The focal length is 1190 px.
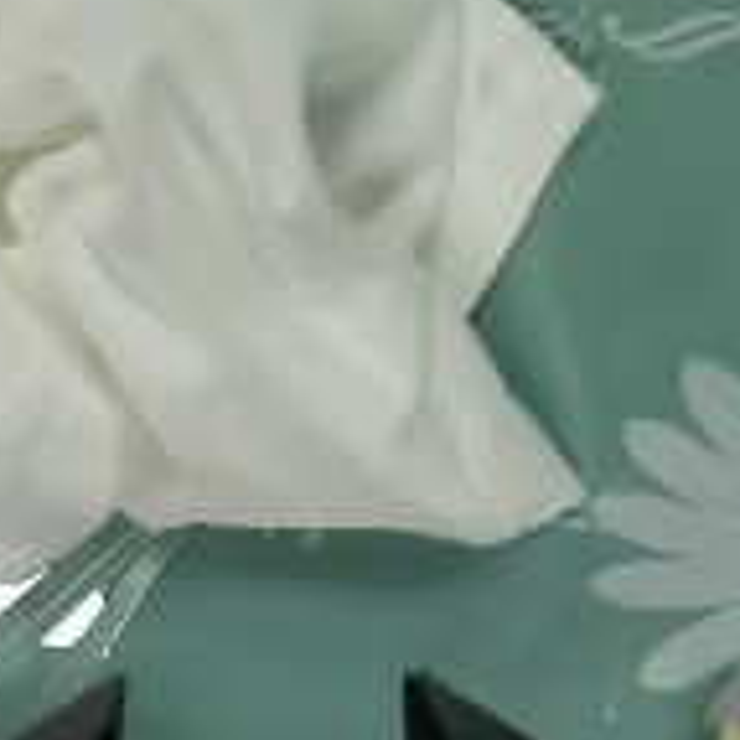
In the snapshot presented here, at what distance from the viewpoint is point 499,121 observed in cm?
27.5

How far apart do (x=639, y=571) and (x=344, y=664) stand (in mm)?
89

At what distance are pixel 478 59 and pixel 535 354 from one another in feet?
0.22

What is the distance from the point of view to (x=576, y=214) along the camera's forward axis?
276 mm

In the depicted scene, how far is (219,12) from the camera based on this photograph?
278mm

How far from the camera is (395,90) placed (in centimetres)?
27.9

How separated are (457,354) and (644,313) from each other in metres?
0.04

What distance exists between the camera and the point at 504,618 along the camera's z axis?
0.31 m

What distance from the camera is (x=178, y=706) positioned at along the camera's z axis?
358 mm

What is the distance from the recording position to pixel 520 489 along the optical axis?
298mm

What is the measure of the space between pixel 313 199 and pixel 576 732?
157mm

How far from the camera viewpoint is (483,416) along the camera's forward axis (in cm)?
29.5

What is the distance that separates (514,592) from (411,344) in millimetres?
72

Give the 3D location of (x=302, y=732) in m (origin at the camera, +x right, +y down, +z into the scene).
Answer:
(-0.020, 0.108, 0.347)

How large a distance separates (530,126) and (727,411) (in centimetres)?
7.8

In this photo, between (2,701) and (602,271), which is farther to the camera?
(2,701)

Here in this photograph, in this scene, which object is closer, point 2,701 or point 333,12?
point 333,12

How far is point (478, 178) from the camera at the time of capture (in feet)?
0.92

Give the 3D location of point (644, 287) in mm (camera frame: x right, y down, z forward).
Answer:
(61, -18, 276)

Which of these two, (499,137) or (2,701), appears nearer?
(499,137)

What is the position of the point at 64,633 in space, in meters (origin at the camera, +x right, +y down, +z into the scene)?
(-0.096, 0.083, 0.362)
